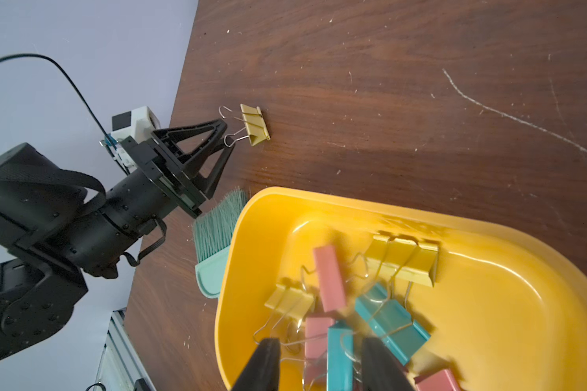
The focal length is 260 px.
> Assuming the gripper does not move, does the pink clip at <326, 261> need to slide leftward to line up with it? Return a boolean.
true
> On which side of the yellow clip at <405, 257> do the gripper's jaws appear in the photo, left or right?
left
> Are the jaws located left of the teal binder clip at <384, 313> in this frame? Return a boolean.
true
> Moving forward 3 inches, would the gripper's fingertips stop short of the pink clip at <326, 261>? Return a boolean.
true
